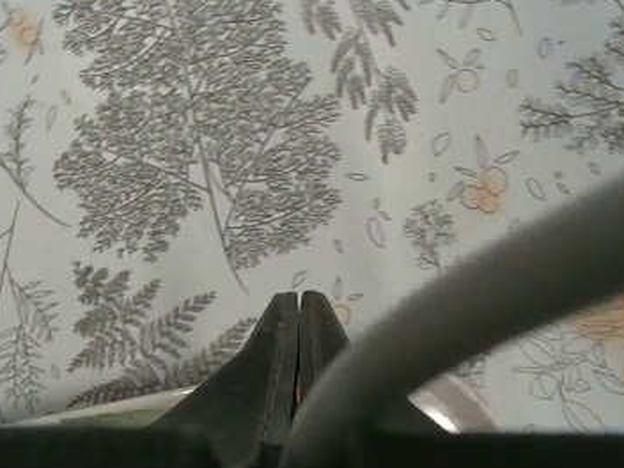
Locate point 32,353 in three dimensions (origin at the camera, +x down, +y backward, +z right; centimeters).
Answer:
(4.5, -25.9, -10.4)

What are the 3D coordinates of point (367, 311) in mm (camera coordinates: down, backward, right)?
(27, -248, 20)

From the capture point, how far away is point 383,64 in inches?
9.80

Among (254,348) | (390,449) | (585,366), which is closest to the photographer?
(390,449)

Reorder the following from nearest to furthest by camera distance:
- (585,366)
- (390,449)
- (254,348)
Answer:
(390,449) → (254,348) → (585,366)

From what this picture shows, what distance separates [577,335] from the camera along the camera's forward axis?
24.1cm

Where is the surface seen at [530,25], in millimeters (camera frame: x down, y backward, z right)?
(-74, -244, 77)

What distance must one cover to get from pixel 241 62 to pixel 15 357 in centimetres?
13.9

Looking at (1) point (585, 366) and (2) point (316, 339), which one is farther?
(1) point (585, 366)

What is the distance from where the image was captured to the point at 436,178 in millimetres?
246

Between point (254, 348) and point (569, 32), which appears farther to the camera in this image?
point (569, 32)

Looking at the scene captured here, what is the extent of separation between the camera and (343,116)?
0.250 metres

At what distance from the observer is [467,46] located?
0.246 meters

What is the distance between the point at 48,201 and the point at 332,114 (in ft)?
0.364

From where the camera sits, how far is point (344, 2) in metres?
0.251

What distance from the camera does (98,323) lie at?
0.844ft

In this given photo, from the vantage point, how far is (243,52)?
0.254 m

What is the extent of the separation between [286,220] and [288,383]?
0.523ft

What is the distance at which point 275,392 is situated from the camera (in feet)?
0.295

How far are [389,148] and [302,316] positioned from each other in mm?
132

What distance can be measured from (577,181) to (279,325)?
159 mm

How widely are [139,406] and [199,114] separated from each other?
0.106 meters

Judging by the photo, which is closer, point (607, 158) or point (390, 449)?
point (390, 449)
